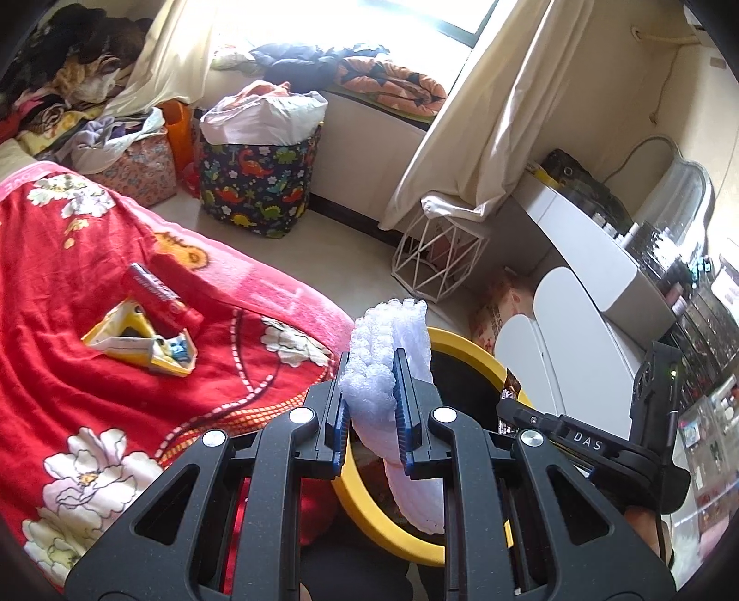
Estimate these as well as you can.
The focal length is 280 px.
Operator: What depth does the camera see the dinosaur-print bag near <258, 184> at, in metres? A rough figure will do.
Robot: 0.97
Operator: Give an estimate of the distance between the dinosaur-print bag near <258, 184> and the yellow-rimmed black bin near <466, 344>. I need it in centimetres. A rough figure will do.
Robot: 95
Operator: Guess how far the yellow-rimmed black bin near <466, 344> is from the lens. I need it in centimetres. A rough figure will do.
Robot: 35
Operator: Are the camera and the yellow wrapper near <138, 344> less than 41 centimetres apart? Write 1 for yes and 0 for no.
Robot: 1
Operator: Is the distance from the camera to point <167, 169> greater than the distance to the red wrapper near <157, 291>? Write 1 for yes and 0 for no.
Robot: 1
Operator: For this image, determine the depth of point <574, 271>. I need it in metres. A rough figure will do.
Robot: 0.60
